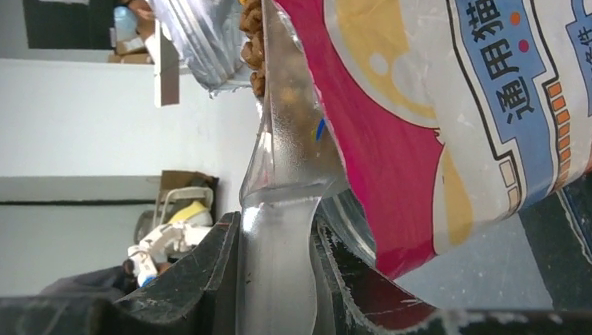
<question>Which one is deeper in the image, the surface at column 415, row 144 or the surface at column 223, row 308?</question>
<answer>The surface at column 415, row 144 is farther.</answer>
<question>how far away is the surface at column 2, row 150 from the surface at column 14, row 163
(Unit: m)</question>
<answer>About 0.12 metres.</answer>
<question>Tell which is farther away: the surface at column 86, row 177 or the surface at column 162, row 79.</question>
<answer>I'd go with the surface at column 86, row 177.</answer>
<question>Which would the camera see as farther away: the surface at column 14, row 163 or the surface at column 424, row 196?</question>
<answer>The more distant is the surface at column 14, row 163.</answer>
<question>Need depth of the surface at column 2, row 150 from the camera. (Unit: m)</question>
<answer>Approximately 2.48 metres.</answer>
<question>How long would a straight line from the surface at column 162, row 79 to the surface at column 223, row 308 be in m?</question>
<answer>Looks like 1.26 metres.</answer>
